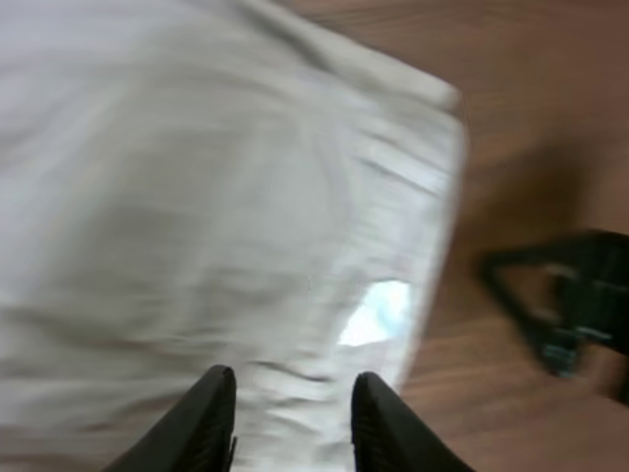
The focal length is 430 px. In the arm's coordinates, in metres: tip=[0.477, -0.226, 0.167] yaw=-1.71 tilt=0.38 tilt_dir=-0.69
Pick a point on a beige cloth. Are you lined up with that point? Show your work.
Beige cloth: pixel (173, 165)
Spot straight below the gripper: (238, 253)
Gap right in the picture ≈ -0.037 m
Gap up in the picture ≈ 0.053 m
Picture right, in the arm's axes = (cos(yaw), sin(yaw)) = (cos(-1.71), sin(-1.71)) = (-0.139, -0.990)
Picture up, in the arm's axes = (-sin(yaw), cos(yaw)) = (0.990, -0.139)
Move = gap right · picture right + gap up · picture up = -0.037 · (-0.139, -0.990) + 0.053 · (0.990, -0.139) = (0.058, 0.029) m
Target = tip + move = (0.477, -0.226) + (0.058, 0.029) = (0.535, -0.197) m
Distance to move = √(0.058² + 0.029²) = 0.065 m
Lined up (within 0.02 m)? 0.065 ≥ 0.02, so no
